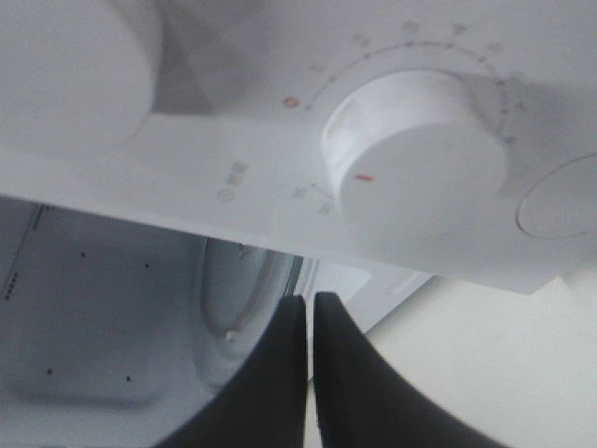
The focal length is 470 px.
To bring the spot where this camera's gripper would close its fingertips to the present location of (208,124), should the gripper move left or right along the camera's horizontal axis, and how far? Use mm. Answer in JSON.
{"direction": "left", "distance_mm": 20}

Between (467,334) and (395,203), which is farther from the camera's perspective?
(467,334)

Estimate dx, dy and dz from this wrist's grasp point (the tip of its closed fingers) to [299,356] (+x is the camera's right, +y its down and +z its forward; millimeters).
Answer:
(0, 0, -22)

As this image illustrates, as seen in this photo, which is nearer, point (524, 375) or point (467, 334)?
point (524, 375)

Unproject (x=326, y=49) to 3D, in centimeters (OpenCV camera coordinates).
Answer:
(0.5, -3.1, 9.1)

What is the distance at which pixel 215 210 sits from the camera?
0.120m

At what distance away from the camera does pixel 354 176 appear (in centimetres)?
9.3

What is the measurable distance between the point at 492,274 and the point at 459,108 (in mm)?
83

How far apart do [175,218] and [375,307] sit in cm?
14.4

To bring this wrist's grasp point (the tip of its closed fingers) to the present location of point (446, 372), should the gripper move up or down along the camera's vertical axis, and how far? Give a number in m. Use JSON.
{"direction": "down", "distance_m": 0.047}

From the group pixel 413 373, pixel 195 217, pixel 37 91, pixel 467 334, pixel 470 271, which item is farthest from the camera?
pixel 413 373

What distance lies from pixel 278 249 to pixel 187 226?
0.027 metres

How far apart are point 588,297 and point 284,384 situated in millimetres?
145

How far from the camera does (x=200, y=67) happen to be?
0.091m

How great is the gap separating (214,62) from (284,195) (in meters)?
0.039

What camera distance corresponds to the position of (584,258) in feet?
0.497

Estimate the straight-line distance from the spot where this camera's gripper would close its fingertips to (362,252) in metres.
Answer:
0.031

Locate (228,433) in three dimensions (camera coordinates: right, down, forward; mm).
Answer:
(-10, 31, 64)

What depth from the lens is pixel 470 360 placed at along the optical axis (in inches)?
8.36

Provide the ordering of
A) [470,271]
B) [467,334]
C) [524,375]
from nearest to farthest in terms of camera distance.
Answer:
[470,271]
[524,375]
[467,334]

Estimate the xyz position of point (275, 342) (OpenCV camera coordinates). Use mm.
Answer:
(-5, 27, 92)

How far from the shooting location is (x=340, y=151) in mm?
96

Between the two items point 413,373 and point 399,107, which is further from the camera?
point 413,373

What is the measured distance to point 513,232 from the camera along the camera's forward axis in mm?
138

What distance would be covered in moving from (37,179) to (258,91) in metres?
0.056

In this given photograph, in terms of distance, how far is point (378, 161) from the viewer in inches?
3.56

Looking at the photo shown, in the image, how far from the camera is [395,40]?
0.299 feet
